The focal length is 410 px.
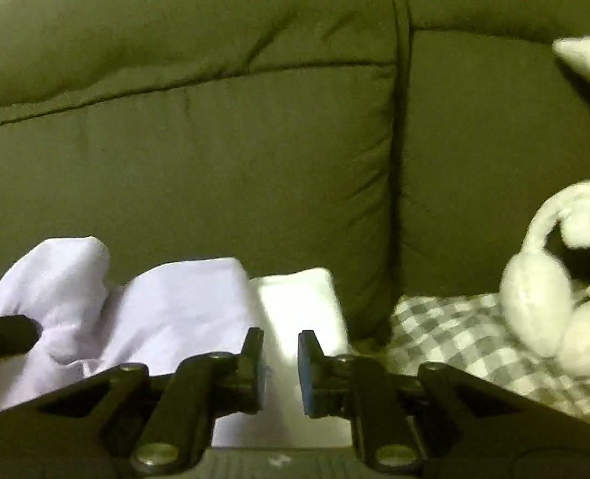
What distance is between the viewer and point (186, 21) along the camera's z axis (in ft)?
1.05

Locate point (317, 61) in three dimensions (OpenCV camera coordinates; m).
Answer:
(0.021, -0.154, 0.328)

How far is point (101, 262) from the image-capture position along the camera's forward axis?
20.0 centimetres

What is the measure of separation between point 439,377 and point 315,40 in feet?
1.04

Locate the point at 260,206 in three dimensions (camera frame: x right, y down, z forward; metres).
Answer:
(-0.029, -0.028, 0.340)

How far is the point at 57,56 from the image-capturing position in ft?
1.10

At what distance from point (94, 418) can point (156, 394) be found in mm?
20

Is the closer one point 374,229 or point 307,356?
point 307,356

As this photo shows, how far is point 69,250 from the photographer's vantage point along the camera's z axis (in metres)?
0.19

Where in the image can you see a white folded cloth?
[302,303]

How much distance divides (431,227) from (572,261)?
15.9 cm

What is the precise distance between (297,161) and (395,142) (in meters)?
0.11

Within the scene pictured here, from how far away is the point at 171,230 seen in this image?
341 mm

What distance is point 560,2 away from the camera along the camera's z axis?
32.7 centimetres

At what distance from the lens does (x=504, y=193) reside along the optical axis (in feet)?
1.21

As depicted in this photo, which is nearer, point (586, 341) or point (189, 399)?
point (189, 399)

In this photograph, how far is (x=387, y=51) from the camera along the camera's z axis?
333mm

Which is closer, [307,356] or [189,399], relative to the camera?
[189,399]
